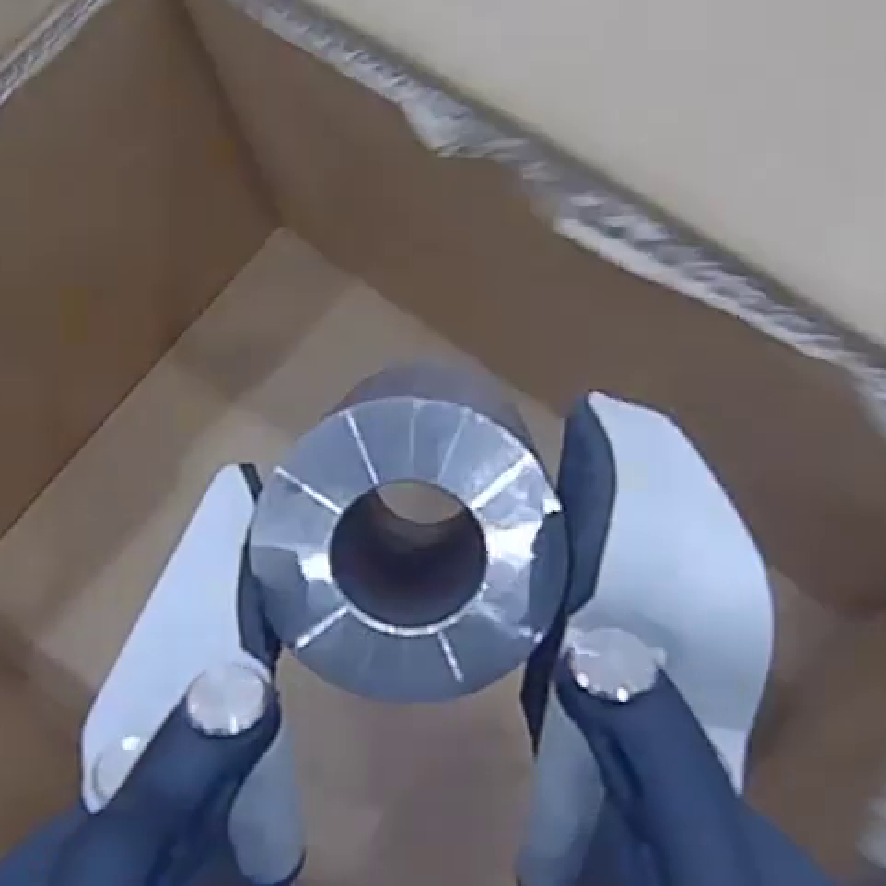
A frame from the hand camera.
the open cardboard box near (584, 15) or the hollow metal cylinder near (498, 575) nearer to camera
hollow metal cylinder
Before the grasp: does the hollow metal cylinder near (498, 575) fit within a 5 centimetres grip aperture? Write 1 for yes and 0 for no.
1
